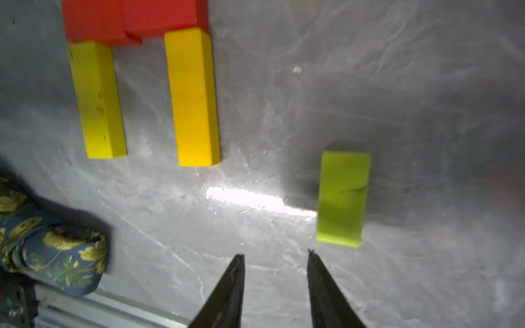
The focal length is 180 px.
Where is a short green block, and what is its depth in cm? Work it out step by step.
Location: (345, 166)
Endpoints: (335, 244), (347, 151)
Span in pixels = sqrt((347 - 335)^2 + (244 - 151)^2) = 94 px
Real span ≈ 5.9 cm
Depth = focal length * real span / span in pixels = 180 * 5.9 / 94 = 11.3 cm
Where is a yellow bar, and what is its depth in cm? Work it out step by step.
Location: (188, 43)
Endpoints: (172, 100), (215, 95)
Span in pixels = sqrt((215 - 172)^2 + (100 - 95)^2) = 43 px
Real span ≈ 3.2 cm
Depth = focal length * real span / span in pixels = 180 * 3.2 / 43 = 13.4 cm
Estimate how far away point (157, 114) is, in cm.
16.0
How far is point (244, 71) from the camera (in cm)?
13.7
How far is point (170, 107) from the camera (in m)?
0.156
